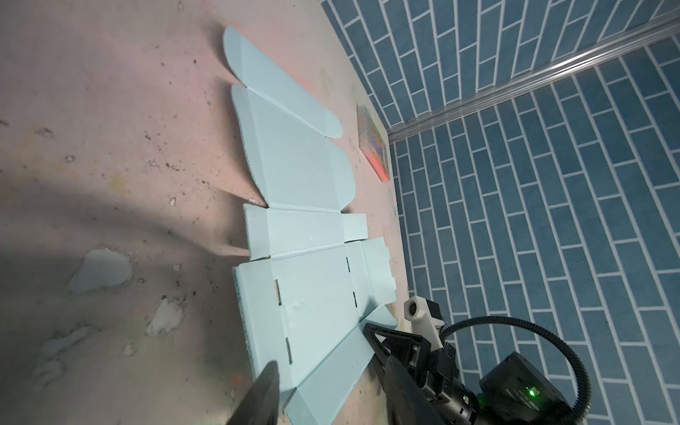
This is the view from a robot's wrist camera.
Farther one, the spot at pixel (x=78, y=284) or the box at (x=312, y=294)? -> The box at (x=312, y=294).
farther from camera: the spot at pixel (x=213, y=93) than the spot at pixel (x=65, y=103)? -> Yes.
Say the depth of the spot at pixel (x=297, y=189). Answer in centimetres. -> 24.7 cm.
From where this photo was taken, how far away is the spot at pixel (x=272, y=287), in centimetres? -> 18.8 cm.
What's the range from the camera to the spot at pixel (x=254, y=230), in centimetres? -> 18.5 cm.
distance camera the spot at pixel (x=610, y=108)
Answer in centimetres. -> 56.0 cm.
